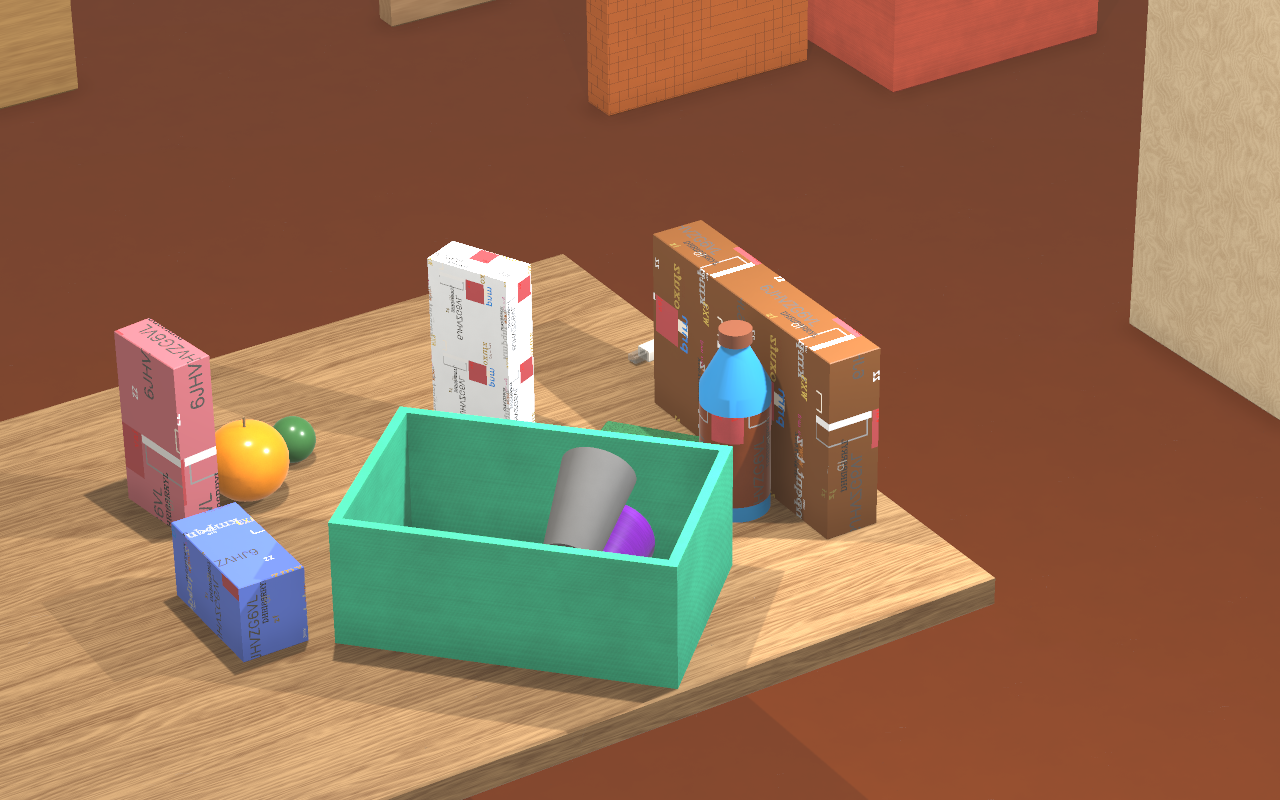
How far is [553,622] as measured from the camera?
3.244m

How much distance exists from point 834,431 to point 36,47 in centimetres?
275.9

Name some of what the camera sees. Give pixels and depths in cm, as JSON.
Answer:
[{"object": "box", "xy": [481, 333], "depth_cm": 352.1}]

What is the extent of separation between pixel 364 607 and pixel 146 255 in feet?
7.429

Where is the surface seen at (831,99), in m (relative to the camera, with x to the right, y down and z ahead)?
(0.289, -0.454, 5.887)

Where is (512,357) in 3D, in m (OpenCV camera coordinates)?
(-0.115, -0.038, 3.522)

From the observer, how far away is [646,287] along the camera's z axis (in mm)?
5372

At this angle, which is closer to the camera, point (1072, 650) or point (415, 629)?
point (415, 629)

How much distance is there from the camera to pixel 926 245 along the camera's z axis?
5.472 metres

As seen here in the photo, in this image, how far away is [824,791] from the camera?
4.337 metres

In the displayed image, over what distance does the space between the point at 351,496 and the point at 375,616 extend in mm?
103

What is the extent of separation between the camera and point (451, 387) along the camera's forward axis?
11.716 feet

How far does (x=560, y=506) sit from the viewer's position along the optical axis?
3.280 metres

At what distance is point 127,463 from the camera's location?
349.8 centimetres

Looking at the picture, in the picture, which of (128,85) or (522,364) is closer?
(522,364)

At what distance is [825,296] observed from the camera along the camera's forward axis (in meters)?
5.344

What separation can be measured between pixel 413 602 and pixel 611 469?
0.201 m

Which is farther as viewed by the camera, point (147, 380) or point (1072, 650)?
point (1072, 650)
